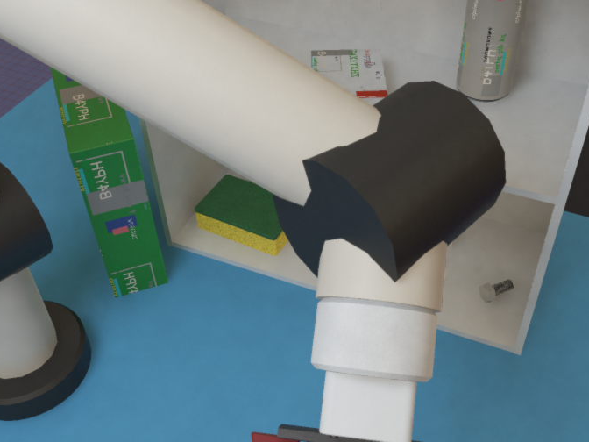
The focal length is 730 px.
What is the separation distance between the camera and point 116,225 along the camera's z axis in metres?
0.740

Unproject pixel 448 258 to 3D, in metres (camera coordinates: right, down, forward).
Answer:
(0.175, 0.042, 0.821)

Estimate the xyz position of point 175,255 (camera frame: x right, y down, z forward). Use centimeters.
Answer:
(-13.8, 4.0, 85.1)

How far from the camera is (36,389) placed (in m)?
0.683

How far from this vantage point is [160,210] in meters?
0.825

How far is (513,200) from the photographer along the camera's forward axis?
0.831 metres

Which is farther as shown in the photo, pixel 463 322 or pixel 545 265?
pixel 463 322

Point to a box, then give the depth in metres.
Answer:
(111, 186), 0.706 metres

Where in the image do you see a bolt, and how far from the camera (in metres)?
(494,289), 0.760 metres

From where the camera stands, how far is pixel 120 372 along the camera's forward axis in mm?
736

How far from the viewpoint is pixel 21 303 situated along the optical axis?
0.649 m

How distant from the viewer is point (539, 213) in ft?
2.714

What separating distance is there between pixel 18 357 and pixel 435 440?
1.286ft

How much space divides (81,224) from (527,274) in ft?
1.738

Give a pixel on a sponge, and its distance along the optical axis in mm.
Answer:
(242, 215), 838 mm

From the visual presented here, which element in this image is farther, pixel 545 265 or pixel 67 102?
pixel 67 102

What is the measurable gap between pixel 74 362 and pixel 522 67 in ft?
1.729

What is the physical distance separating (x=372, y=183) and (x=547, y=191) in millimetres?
273

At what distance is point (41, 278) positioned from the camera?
2.732 feet

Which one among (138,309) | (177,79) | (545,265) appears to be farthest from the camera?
(138,309)
